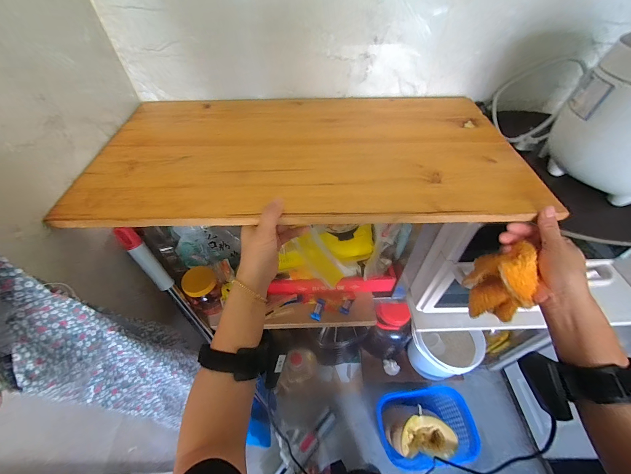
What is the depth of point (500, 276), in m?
0.32
